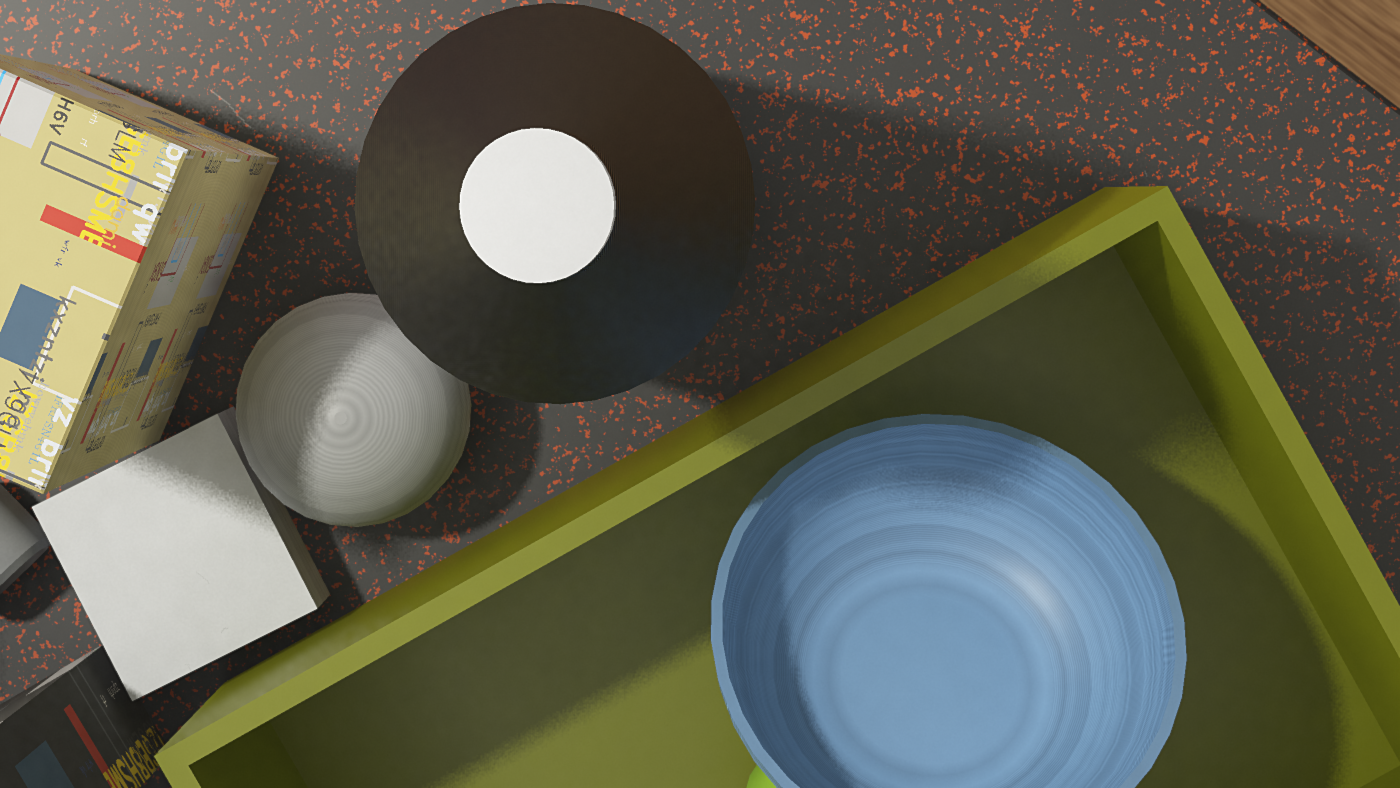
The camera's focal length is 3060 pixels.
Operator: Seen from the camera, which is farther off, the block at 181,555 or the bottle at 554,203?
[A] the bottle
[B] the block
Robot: [B]
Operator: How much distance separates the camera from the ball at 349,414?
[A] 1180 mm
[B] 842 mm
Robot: [B]
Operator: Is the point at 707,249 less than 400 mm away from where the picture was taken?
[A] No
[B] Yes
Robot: [A]
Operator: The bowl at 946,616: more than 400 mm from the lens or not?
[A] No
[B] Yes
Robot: [B]
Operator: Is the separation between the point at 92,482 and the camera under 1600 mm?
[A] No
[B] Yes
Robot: [B]
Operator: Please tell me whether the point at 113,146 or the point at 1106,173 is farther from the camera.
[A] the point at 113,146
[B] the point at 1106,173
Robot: [B]
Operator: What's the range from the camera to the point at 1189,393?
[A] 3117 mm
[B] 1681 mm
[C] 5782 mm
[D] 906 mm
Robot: [D]
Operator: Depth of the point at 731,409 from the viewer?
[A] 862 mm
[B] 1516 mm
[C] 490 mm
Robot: [A]
